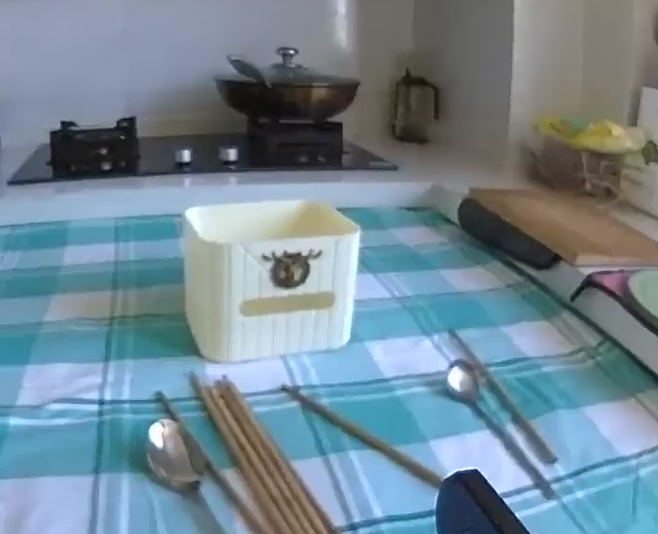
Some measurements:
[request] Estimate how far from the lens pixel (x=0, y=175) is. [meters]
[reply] 1.020 metres
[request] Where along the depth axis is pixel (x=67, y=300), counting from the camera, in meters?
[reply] 0.658 metres
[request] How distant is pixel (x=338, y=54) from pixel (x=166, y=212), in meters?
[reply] 0.809 metres
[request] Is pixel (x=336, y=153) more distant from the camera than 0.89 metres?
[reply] Yes
